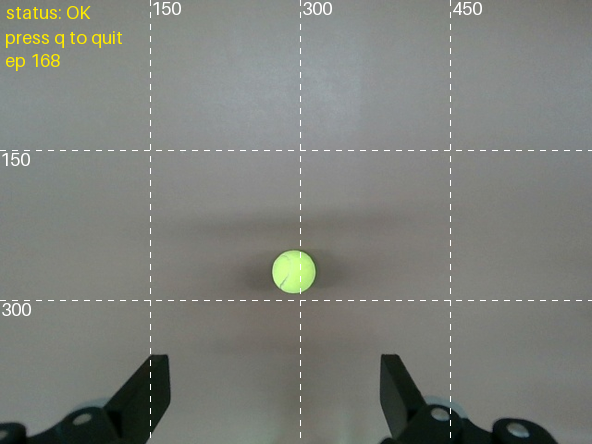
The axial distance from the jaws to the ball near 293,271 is 34.4 centimeters.
